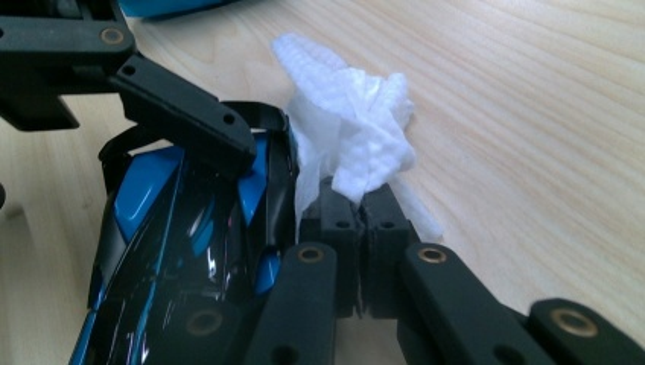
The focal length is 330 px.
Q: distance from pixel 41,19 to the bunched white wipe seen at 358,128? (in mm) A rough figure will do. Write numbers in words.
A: Eighty-two millimetres
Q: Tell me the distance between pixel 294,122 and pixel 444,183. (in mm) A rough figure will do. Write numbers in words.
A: Fifty-seven millimetres
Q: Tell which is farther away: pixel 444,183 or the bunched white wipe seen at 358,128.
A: Pixel 444,183
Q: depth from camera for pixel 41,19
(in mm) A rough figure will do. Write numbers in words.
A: Seventy-nine millimetres
